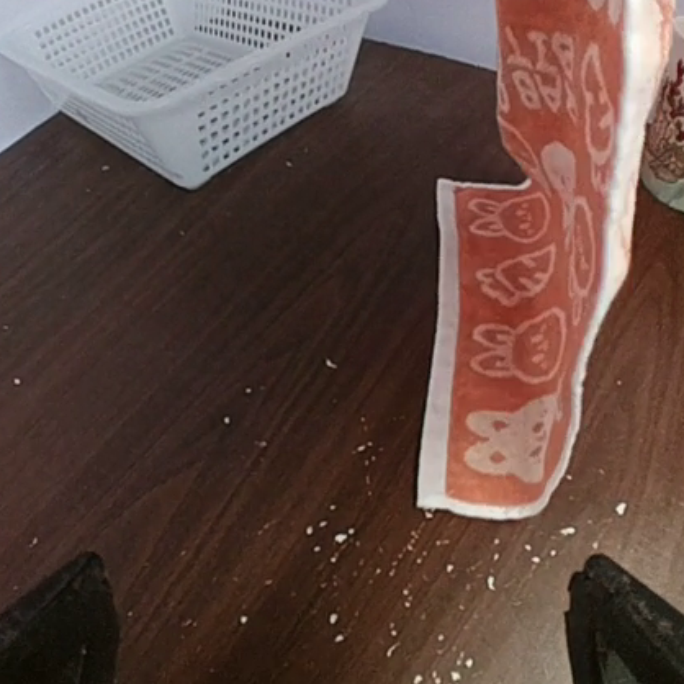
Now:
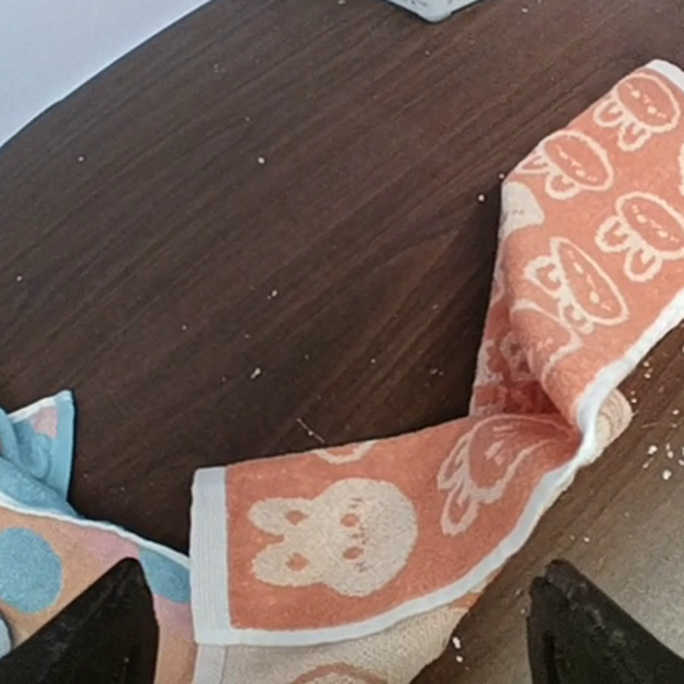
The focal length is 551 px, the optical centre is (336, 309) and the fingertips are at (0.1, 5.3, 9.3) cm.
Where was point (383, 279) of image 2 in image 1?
[133, 523]
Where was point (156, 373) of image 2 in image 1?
out of view
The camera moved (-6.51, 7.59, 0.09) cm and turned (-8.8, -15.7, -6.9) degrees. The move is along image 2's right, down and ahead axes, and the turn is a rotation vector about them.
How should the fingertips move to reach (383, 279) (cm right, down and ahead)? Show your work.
In image 1: (133, 523)
Lens distortion: too large to triangulate
Depth ≈ 29.2 cm
Right of the camera = (x − centre x) × depth / focal length = (383 − 336) × 29.2 / 551 = 2.5 cm
Down from the camera = (y − centre y) × depth / focal length = (279 − 309) × 29.2 / 551 = -1.6 cm
From the fingertips = (right, down, depth) − fingertips = (2.5, -1.6, 29.2) − (0.1, 5.3, 9.3) = (2.4, -6.9, 19.9) cm
Between the fingers? no
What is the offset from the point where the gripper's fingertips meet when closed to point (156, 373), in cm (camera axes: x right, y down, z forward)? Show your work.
In image 1: out of view, so can't triangulate
Depth ≈ 29.2 cm
Right of the camera ≈ -9.9 cm
Down from the camera ≈ 3.5 cm
From the fingertips = (right, down, depth) − fingertips = (-9.9, 3.5, 29.2) − (0.1, 5.3, 9.3) = (-10.0, -1.8, 19.9) cm
Between the fingers? no
